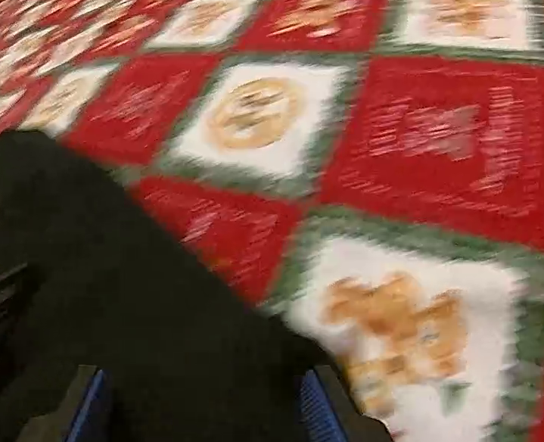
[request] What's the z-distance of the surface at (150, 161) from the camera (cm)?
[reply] 24.1
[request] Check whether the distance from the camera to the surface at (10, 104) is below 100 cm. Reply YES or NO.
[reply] YES
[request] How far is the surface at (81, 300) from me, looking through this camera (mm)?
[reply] 173
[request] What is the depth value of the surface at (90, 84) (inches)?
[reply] 13.4
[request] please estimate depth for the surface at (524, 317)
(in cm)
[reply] 12.6
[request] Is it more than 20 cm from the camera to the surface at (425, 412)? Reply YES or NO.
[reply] NO
